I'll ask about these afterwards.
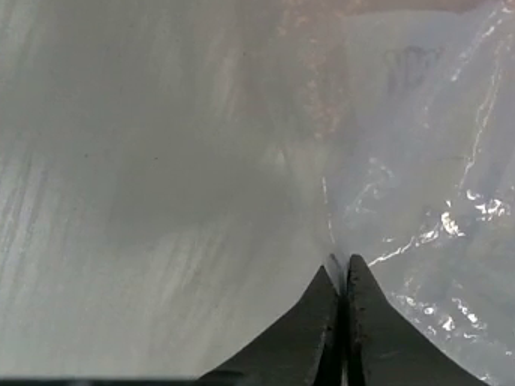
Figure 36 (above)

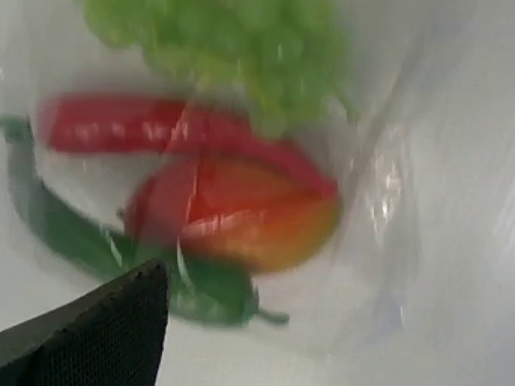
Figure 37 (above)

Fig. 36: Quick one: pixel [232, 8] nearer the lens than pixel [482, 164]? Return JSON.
{"answer": true}
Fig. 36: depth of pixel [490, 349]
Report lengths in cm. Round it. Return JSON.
{"answer_cm": 21}
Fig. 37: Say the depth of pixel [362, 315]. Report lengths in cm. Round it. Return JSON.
{"answer_cm": 33}
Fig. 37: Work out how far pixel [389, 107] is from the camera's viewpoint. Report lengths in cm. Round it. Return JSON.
{"answer_cm": 30}
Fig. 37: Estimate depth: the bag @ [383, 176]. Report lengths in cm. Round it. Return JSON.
{"answer_cm": 30}
